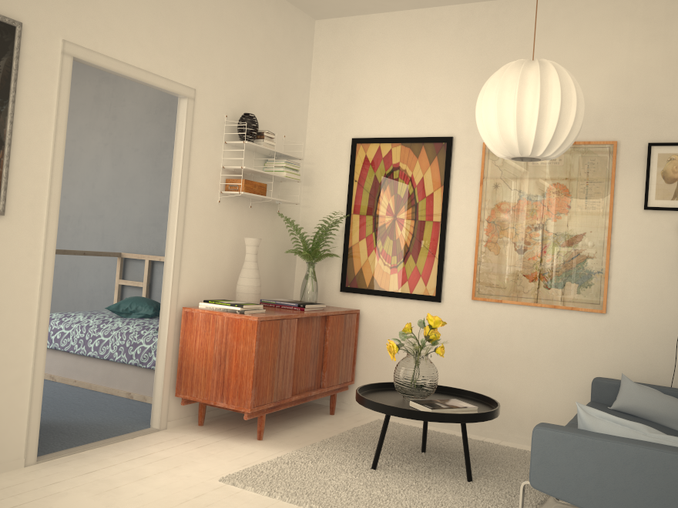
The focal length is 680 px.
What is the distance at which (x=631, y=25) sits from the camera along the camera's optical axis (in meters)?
4.14

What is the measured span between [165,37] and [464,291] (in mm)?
2461

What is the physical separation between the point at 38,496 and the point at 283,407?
5.16ft

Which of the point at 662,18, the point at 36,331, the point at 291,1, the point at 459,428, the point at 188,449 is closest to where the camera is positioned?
the point at 36,331

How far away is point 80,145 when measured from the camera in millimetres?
6413

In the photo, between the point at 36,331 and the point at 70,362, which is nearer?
the point at 36,331

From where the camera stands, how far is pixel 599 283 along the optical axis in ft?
13.7

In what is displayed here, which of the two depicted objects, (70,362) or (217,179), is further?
(70,362)

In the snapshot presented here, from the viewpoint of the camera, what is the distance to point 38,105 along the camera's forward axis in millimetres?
3159

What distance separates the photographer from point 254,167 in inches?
184

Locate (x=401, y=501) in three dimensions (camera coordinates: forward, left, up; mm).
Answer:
(3131, -281, -1122)

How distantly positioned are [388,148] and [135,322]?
2.22 metres

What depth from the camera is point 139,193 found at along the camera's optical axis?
603 centimetres

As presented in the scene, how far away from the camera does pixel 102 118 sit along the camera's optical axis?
6286 mm

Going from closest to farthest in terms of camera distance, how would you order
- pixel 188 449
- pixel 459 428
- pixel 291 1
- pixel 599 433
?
pixel 599 433, pixel 188 449, pixel 459 428, pixel 291 1

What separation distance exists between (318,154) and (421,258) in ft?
3.81

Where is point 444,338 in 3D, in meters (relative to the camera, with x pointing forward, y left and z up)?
(4.63, -0.72, -0.57)

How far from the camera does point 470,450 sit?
4.06 metres

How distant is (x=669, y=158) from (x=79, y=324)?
4.15 meters

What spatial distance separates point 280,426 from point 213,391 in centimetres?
61

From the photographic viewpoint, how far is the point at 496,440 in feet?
14.5

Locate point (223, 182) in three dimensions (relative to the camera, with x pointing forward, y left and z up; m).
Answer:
(4.39, 0.74, 0.46)

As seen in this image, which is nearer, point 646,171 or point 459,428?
point 646,171
